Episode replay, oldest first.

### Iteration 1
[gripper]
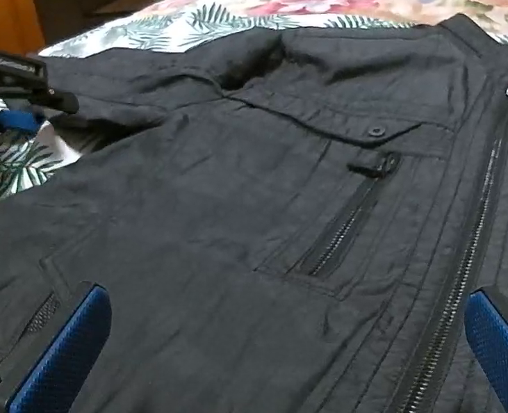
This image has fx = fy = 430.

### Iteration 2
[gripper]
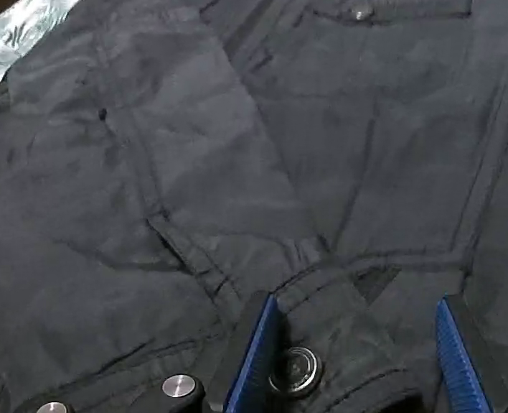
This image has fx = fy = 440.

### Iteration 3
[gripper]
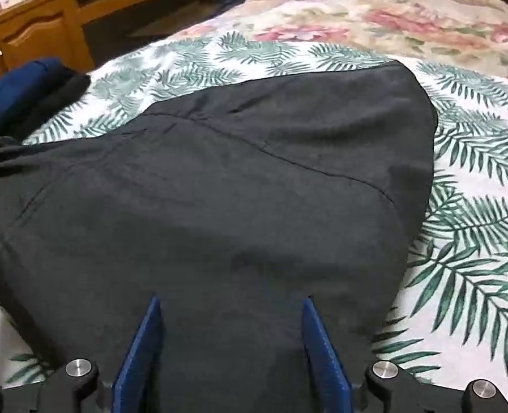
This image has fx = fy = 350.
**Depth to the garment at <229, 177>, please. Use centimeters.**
19.9 centimetres.

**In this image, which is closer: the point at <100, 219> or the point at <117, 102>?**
The point at <100, 219>.

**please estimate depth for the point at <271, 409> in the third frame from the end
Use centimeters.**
13.5 centimetres.

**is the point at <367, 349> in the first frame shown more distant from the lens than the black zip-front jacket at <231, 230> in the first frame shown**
Nope.

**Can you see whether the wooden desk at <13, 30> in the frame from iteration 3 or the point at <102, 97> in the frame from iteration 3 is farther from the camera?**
The wooden desk at <13, 30> in the frame from iteration 3.

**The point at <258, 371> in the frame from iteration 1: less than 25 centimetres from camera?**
Yep.

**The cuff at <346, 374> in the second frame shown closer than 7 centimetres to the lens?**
Nope.

